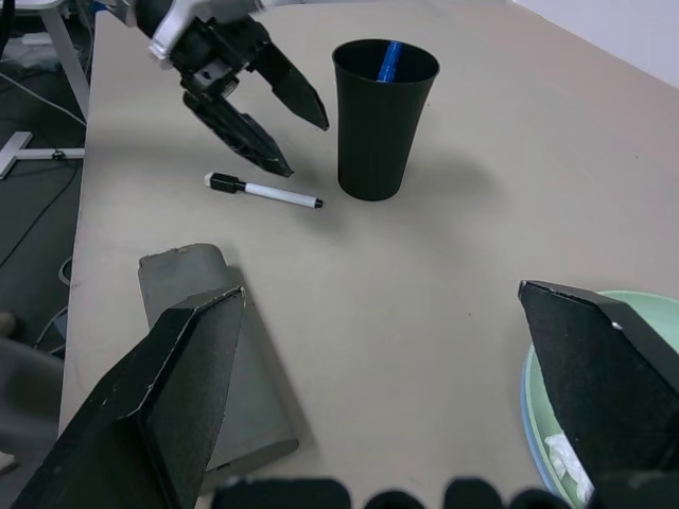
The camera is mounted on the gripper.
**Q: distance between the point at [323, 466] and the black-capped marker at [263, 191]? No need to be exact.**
Looks like 0.22 m.

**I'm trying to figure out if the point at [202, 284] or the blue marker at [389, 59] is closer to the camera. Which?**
The point at [202, 284] is in front.

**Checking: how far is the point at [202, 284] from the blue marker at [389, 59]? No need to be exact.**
Close to 0.22 m.

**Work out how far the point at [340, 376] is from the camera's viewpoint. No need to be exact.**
The point at [340, 376] sits about 0.24 m away.

